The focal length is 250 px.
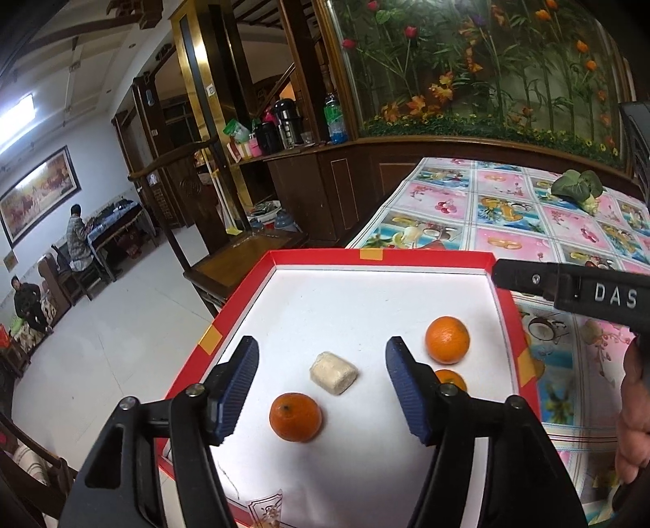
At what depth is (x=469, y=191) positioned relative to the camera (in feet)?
1.413

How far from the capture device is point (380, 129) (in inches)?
50.40

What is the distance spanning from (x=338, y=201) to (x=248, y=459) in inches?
61.66

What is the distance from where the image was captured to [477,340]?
0.174 meters

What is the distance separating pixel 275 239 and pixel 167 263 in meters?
2.063

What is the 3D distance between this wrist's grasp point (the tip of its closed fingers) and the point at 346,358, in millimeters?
73

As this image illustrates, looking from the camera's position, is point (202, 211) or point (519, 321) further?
point (202, 211)

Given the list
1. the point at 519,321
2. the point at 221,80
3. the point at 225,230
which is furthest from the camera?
the point at 221,80

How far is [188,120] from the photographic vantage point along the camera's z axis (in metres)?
3.843

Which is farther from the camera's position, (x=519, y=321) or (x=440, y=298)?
(x=440, y=298)

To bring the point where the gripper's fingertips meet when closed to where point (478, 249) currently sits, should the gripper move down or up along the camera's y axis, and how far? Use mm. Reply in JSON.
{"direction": "up", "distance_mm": 68}

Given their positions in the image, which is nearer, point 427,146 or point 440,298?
point 440,298

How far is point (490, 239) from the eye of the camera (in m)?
0.296

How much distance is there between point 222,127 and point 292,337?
6.809ft

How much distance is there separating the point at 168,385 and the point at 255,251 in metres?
0.914

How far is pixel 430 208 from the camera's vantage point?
0.392 m

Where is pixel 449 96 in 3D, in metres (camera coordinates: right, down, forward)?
(0.668, -0.938, 0.937)

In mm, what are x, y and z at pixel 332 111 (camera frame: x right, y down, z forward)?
(57, -967, 1256)

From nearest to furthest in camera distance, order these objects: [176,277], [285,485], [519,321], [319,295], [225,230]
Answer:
[285,485]
[519,321]
[319,295]
[225,230]
[176,277]

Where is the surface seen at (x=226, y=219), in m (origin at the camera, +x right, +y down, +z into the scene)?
(-0.866, -0.505, 2.112)

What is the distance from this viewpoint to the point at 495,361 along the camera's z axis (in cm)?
15.3

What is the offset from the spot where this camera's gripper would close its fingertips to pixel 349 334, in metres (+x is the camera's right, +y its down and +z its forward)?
(0.024, 0.017, 0.082)

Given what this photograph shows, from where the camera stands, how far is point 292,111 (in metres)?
1.543

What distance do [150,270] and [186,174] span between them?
81.84 inches

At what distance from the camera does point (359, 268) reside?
0.910 ft

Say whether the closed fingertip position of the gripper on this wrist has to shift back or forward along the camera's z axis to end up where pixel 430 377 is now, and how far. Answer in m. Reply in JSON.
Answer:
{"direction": "back", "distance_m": 0.050}

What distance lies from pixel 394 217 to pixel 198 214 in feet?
2.948
